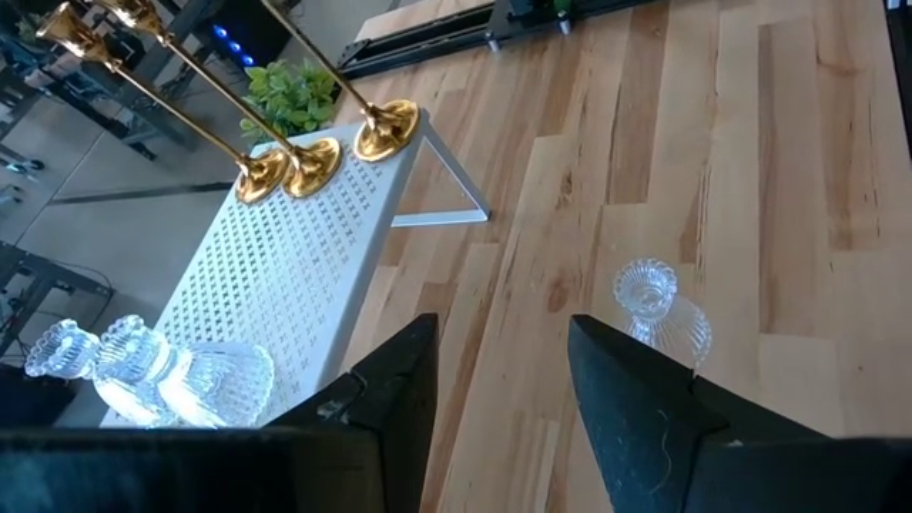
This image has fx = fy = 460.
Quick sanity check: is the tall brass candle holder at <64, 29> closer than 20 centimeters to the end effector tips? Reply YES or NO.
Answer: NO
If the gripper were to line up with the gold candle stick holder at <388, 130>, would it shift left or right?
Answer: I'm going with left.
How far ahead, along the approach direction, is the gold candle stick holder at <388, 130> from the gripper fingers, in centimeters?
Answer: Estimated 30.5 centimeters.
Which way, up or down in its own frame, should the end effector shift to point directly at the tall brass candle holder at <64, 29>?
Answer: It's up in the gripper's frame.
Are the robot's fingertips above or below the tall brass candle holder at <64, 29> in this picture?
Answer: The robot's fingertips appear below the tall brass candle holder at <64, 29> in the picture.
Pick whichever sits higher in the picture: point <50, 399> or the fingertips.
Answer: In the picture, the fingertips appear higher than point <50, 399>.
